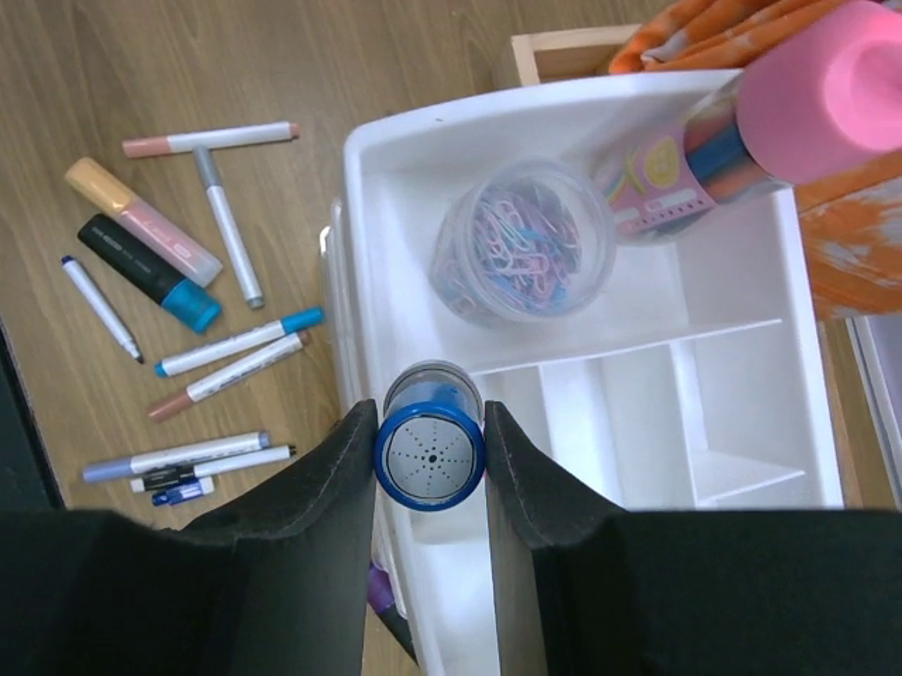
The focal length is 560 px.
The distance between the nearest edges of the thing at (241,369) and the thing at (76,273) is 3.0 centimetres.
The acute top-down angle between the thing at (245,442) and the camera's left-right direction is 10°.
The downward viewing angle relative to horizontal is 76°.
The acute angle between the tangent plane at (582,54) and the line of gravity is 5°.
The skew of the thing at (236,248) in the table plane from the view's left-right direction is 70°.
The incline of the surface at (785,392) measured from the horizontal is 86°.
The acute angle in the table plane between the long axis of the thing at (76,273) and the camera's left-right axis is 56°.
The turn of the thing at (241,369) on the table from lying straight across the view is 28°.
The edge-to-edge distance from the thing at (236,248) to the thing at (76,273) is 8.0 centimetres.
